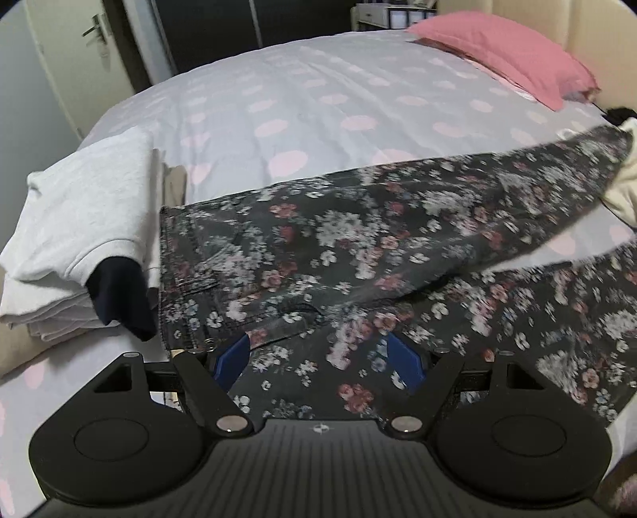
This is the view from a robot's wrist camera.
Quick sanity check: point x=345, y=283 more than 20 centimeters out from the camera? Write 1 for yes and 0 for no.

1

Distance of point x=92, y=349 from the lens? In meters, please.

0.302 meters

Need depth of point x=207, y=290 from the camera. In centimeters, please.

28.3 centimeters

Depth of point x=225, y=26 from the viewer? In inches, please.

61.8 inches

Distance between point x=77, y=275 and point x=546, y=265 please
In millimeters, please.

521 millimeters

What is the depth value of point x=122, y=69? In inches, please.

52.3 inches

